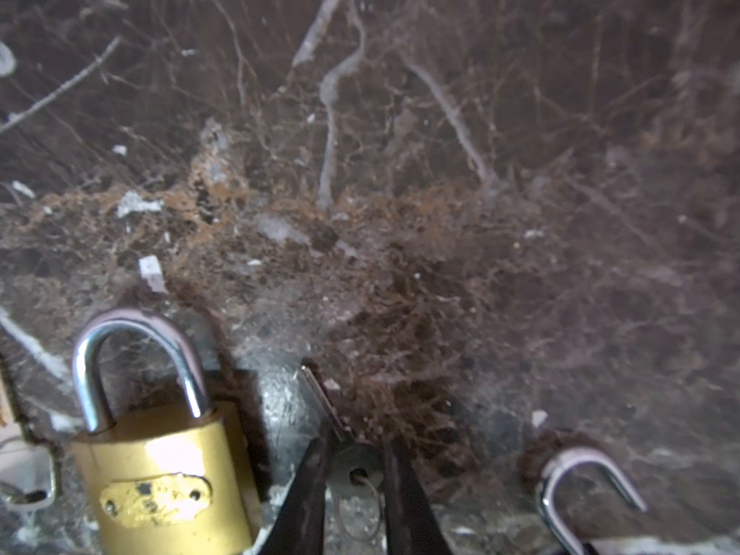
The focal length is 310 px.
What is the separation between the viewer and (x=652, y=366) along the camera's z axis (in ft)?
0.300

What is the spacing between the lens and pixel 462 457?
9.7 centimetres

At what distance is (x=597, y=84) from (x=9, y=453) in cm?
20.8

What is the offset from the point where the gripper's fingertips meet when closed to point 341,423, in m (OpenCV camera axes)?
(-0.003, -0.008, 0.003)

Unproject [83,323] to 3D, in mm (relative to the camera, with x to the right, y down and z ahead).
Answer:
(-92, 14, 94)

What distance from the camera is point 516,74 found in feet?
0.264

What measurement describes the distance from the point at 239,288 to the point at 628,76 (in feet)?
0.375

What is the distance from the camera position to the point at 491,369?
3.65 inches

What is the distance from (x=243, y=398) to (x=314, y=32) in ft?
0.328

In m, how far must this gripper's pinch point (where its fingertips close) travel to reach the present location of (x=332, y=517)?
0.026

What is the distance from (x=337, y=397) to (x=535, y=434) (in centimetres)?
6.0

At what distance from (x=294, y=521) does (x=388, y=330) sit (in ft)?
0.158

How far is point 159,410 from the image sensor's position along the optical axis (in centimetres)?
9.4

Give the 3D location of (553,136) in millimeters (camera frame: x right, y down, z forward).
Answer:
(47, -34, 83)

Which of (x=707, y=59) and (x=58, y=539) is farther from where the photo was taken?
(x=58, y=539)

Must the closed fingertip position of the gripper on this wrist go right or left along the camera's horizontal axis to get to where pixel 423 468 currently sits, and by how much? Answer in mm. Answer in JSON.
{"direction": "right", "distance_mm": 23}

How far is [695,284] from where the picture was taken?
0.288 feet

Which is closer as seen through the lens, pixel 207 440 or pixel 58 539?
pixel 207 440

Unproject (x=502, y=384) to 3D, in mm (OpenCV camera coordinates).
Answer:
(39, 29, 93)

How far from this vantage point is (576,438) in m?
0.095

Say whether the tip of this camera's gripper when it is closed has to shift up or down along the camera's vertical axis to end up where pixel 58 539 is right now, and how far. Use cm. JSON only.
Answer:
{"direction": "down", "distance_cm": 4.0}

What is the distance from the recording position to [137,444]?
0.264 feet

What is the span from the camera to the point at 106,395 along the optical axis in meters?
0.090
